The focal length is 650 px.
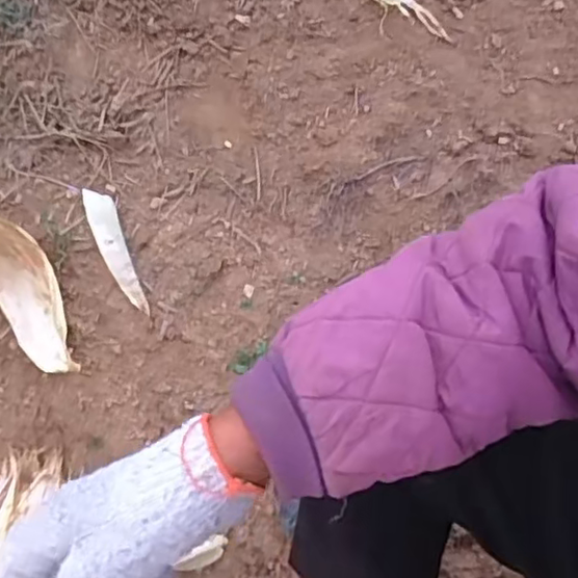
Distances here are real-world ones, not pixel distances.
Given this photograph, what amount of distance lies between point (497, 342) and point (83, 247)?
0.571 metres

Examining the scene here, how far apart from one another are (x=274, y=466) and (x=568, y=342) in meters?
0.159

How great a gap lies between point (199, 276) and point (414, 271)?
453mm

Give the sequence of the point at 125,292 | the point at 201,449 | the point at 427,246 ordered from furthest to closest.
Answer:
the point at 125,292 → the point at 427,246 → the point at 201,449

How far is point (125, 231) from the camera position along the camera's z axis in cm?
76.5

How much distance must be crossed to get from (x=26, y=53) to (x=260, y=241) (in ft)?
1.270

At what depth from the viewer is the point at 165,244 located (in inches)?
30.31

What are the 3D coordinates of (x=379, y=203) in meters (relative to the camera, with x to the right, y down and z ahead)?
(0.108, -0.103, 0.769)

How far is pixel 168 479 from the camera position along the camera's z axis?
0.310 m

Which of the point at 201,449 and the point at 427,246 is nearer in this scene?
the point at 201,449

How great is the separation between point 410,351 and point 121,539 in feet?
0.517

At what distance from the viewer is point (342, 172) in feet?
2.506

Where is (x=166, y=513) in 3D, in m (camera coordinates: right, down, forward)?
(-0.055, 0.101, 0.304)

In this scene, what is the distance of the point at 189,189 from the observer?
2.566 feet

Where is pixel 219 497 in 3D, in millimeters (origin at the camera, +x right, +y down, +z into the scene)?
(-32, 97, 313)

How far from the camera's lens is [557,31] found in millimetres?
784

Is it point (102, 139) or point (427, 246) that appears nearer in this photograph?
point (427, 246)

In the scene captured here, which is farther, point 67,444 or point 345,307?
point 67,444

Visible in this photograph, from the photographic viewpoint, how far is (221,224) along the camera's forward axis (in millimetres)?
779

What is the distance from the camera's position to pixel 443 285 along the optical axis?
331 millimetres

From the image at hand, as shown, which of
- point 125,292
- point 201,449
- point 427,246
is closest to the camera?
point 201,449

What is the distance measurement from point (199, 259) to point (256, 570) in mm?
354

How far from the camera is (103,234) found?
755 millimetres
